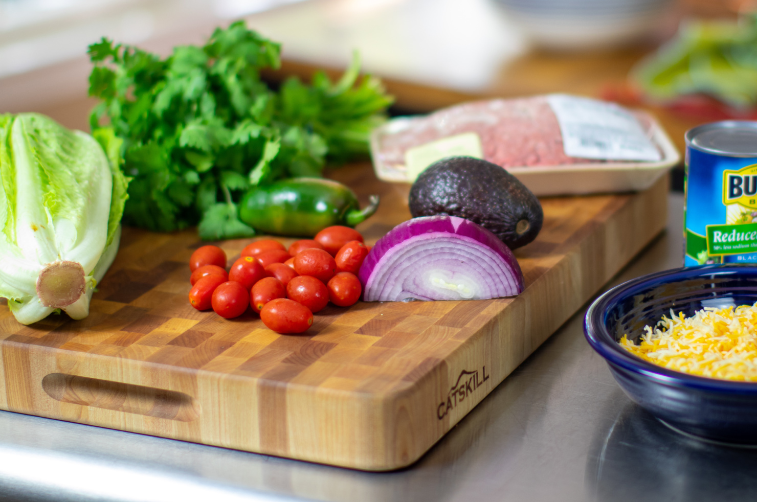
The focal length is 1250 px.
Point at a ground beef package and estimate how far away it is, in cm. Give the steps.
Pixel: (530, 142)
Edge pixels: (373, 137), (673, 146)
Size in the image = √((673 - 373)² + (146 - 137)²) = 300 px
Actual size ≈ 19.7 cm
Depth = focal length · actual size / size in the image = 1250 · 19.7 / 300 = 82.1 cm
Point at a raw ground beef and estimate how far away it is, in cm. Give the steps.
Pixel: (495, 132)
Edge pixels: (381, 134), (643, 126)
Size in the image = √((643 - 381)² + (134 - 126)²) = 262 px
Actual size ≈ 17.4 cm
Depth = focal length · actual size / size in the image = 1250 · 17.4 / 262 = 83.0 cm
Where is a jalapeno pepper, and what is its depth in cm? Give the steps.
Pixel: (303, 206)
Edge pixels: (239, 208), (377, 203)
Size in the image = √((377 - 239)² + (208 - 203)²) = 138 px
Actual size ≈ 8.5 cm
Depth = focal length · actual size / size in the image = 1250 · 8.5 / 138 = 77.0 cm
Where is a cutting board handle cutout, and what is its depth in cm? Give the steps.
Pixel: (121, 397)
Edge pixels: (42, 383), (198, 410)
Size in the image = √((198 - 42)² + (410 - 383)²) = 158 px
Actual size ≈ 8.3 cm
Depth = focal length · actual size / size in the image = 1250 · 8.3 / 158 = 65.7 cm
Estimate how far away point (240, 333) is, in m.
0.663
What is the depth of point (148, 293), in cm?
71.5
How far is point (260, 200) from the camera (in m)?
0.773
